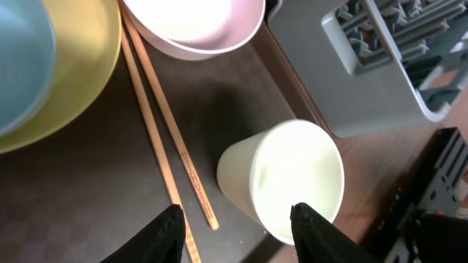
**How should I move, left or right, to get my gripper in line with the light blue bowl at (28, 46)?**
left

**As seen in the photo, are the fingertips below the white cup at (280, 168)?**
Yes.

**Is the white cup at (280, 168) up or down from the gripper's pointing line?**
down

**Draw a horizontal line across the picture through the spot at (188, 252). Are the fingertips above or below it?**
Above.

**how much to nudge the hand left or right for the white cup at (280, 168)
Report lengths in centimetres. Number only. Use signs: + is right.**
+3.8

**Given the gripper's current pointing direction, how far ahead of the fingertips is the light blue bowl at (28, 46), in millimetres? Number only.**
103

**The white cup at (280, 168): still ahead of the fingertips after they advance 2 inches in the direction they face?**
Yes.

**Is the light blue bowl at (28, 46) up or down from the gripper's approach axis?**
up

